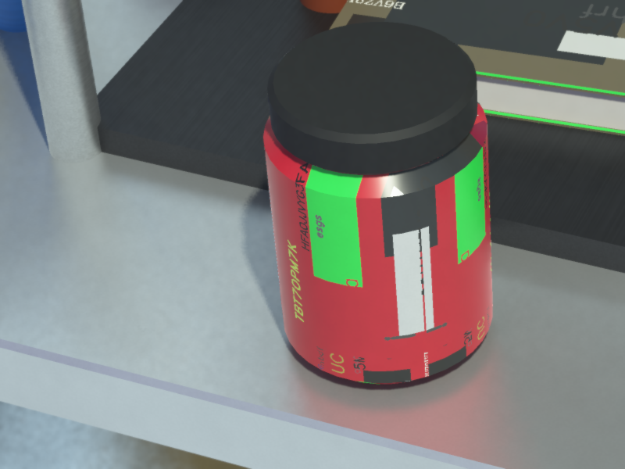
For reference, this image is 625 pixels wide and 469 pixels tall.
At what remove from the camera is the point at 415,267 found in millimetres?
667

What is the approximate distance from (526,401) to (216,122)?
0.584 ft

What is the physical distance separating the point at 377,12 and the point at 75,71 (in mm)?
117

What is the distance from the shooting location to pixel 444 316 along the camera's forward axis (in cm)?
68.4

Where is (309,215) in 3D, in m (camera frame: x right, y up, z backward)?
(-0.001, 0.006, -0.661)

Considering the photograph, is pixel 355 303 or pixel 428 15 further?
pixel 428 15

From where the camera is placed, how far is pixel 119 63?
859 millimetres

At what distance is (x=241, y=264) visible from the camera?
756 millimetres

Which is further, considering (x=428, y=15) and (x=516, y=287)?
(x=428, y=15)

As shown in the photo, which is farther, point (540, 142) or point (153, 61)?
point (153, 61)

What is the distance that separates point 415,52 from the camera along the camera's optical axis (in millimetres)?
671

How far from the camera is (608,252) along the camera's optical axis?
0.735 m

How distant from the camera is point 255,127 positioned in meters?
0.799

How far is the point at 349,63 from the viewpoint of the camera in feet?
2.195

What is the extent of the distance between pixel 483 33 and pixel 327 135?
17.8 cm

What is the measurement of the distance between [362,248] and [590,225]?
4.42 inches

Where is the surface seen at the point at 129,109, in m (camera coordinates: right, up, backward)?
(-0.068, 0.047, -0.814)

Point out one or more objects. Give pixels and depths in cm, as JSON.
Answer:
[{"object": "jar", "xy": [380, 202], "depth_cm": 64.9}]
